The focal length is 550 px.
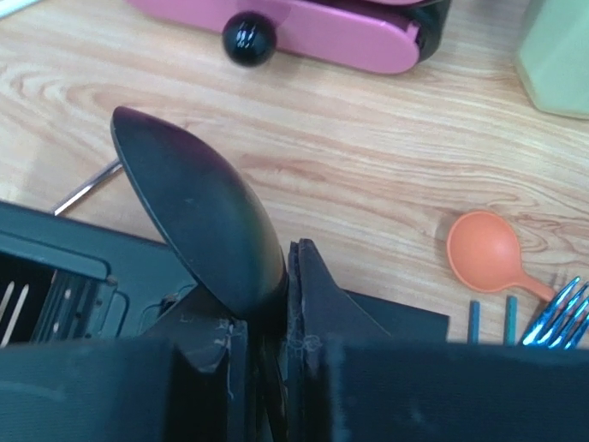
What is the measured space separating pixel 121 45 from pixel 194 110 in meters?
0.068

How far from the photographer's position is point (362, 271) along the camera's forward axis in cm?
30.3

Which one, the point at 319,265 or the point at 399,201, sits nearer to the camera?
the point at 319,265

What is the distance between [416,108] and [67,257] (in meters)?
0.221

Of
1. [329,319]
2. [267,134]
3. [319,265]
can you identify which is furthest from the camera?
[267,134]

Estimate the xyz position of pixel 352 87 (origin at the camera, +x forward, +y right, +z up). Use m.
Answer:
(0.327, 0.034, 0.080)

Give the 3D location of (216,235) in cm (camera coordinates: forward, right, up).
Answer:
(11.0, -1.6, -0.3)

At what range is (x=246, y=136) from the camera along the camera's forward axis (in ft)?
1.060

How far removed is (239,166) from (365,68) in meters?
0.092

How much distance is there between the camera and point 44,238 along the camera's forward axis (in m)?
0.177

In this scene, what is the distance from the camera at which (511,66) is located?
32.7 centimetres

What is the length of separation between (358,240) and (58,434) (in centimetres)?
27.9

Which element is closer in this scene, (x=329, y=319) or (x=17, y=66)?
(x=329, y=319)

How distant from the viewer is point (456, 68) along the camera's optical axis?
1.075 ft

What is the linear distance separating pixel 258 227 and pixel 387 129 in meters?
0.218

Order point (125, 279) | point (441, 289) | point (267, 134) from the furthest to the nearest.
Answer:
point (267, 134) → point (441, 289) → point (125, 279)

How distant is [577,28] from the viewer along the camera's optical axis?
236 millimetres

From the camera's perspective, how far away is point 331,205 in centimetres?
31.2

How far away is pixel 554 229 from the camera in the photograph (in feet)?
0.998

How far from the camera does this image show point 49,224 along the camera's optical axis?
177 millimetres

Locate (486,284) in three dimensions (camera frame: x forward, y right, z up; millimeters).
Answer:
(290, 99, -33)

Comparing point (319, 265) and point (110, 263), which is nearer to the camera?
point (319, 265)

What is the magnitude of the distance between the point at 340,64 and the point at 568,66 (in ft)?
0.414
